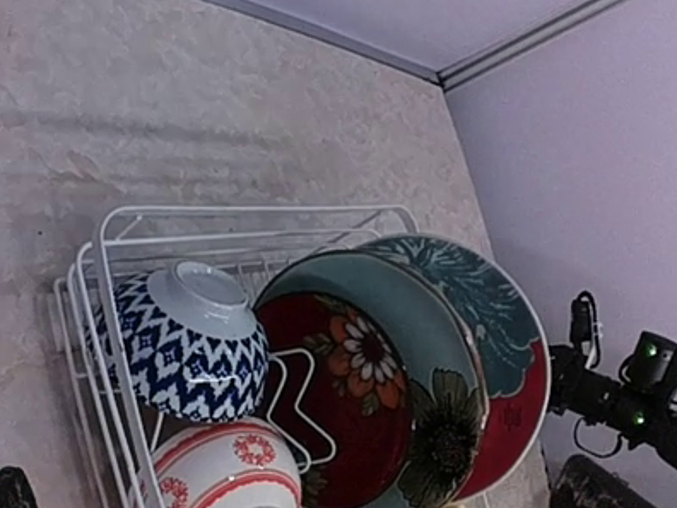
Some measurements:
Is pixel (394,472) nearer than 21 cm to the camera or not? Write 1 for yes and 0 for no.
0
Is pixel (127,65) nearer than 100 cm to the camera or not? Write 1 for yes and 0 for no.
1
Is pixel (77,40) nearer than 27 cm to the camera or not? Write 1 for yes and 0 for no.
0
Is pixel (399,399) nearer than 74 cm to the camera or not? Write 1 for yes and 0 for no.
1
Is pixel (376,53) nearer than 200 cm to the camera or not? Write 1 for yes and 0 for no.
1
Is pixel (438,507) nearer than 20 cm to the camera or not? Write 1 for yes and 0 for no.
0
